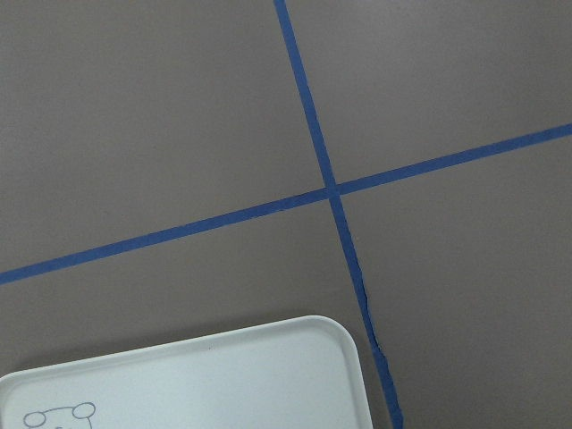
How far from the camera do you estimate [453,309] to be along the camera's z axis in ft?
1.134

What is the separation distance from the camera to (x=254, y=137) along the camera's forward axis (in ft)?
1.215

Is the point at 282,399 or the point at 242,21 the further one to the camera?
the point at 242,21

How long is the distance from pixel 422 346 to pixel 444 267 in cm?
6.8

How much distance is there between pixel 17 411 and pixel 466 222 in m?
0.407

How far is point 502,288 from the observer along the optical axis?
13.67 inches

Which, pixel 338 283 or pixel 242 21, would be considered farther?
pixel 242 21

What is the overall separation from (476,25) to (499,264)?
0.218 metres

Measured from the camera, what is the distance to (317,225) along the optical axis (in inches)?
14.10

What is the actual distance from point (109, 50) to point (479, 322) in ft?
1.333

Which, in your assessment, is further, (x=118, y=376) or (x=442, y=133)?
(x=442, y=133)

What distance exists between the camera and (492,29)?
1.243ft

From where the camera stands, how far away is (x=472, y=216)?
0.356m

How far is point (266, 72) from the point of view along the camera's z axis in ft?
1.241

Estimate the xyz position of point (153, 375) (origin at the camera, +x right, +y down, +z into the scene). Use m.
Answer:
(-0.110, 0.131, 0.343)

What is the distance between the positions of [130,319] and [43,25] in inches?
11.34

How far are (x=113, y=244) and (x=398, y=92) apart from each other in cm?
28.5

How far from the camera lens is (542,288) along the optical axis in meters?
0.346

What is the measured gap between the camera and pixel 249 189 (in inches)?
14.33

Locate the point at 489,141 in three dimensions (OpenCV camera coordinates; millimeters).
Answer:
(178, -66, 364)

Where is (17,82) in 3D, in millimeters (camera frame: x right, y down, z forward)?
(-249, -125, 383)
